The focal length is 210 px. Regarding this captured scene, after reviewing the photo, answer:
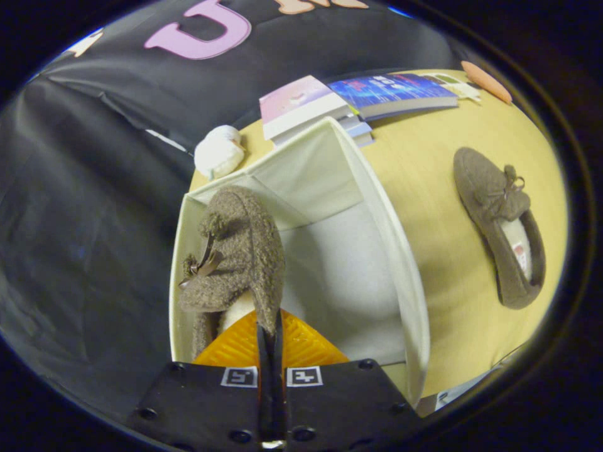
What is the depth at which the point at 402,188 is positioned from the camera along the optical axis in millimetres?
291

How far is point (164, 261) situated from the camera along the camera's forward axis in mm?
610

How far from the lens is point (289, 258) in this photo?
312 mm

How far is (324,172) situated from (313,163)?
0.068 feet

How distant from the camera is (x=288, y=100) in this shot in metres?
0.38

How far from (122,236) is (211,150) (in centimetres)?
44.4

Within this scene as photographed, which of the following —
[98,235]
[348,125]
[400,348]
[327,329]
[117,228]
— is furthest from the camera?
[117,228]

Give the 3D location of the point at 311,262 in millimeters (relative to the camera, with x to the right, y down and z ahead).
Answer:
(16, 60, 291)

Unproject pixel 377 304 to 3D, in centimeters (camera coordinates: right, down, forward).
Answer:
(9.7, 10.9, 22.7)

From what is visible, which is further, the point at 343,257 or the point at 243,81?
the point at 243,81

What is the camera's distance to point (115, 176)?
18.53 inches

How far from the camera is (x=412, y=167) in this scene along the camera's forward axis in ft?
0.97

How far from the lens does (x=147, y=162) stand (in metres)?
0.59

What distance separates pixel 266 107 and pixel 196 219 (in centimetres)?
37.4

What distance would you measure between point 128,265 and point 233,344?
0.67 m

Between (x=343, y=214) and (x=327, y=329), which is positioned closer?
(x=327, y=329)

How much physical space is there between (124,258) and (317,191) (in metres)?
0.66

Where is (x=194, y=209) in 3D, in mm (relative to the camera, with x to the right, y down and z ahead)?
(-126, -23, 221)

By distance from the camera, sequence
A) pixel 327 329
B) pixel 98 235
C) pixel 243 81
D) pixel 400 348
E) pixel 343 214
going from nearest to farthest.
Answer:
pixel 400 348 < pixel 327 329 < pixel 343 214 < pixel 98 235 < pixel 243 81

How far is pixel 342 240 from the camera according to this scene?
0.28 m

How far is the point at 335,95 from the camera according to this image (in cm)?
31.2

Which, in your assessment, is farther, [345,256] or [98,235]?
[98,235]

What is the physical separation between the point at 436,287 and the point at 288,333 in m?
0.21
